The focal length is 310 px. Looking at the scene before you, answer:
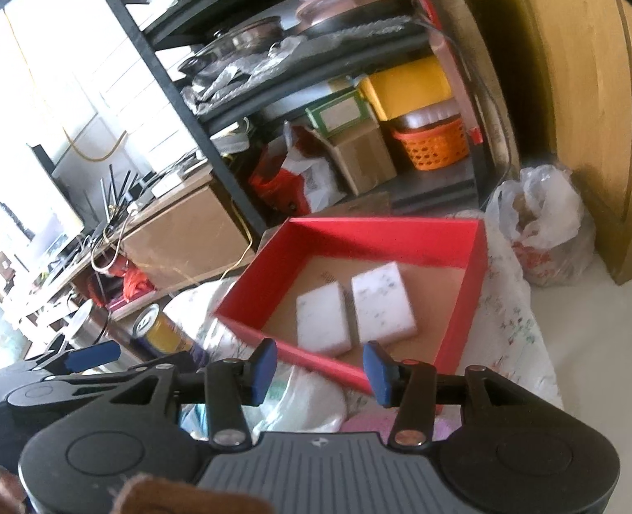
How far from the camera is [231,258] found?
83.0 cm

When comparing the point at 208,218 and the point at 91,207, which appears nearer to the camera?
the point at 208,218

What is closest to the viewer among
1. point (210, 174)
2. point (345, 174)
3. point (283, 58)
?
point (283, 58)

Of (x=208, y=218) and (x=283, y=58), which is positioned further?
(x=208, y=218)

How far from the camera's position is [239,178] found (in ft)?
2.281

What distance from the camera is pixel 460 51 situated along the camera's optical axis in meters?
0.434

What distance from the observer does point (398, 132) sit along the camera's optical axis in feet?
2.314

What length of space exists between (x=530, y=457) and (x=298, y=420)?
24.4 centimetres

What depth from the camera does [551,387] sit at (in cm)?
19.1

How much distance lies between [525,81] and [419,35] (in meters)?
0.364

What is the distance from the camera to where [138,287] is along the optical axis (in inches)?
37.70

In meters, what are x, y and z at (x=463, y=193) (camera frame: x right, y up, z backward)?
(0.355, 0.157, -0.672)

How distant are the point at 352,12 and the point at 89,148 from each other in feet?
3.734

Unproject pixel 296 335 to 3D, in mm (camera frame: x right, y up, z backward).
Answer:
(-22, -90, -345)

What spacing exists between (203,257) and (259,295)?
0.491 metres

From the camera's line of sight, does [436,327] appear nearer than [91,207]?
Yes

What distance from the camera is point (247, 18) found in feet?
2.323

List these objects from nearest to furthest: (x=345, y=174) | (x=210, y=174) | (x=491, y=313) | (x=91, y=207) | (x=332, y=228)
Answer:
(x=491, y=313) → (x=332, y=228) → (x=210, y=174) → (x=345, y=174) → (x=91, y=207)

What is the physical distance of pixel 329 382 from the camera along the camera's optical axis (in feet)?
0.937

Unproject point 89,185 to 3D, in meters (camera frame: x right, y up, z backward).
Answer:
(-0.967, 0.323, -1.025)

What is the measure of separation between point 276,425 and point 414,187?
2.088ft

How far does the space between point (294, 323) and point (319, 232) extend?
0.432ft

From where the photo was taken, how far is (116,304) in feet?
3.289
